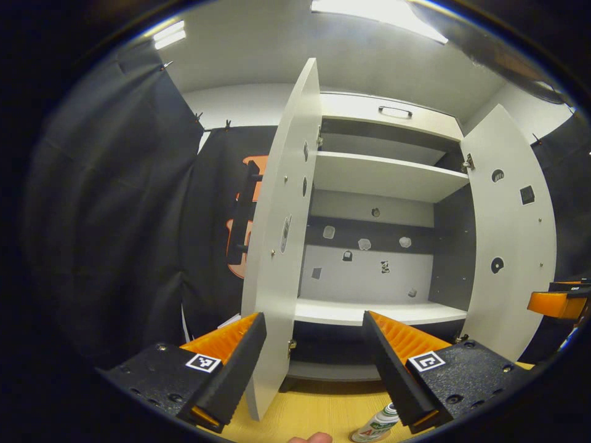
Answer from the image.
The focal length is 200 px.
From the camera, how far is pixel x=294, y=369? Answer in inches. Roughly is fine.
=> 16in
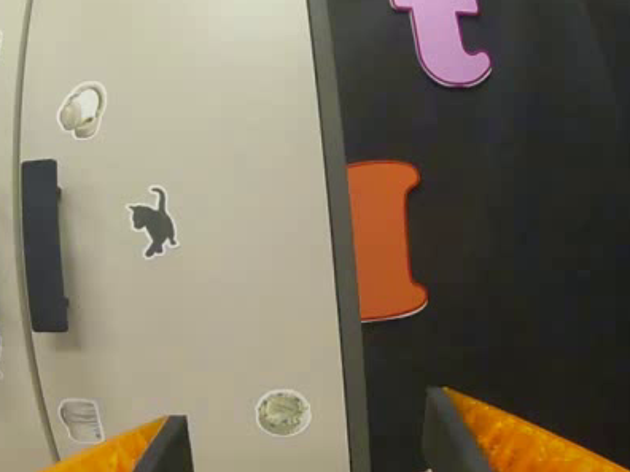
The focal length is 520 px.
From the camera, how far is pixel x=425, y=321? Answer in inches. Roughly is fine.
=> 36in
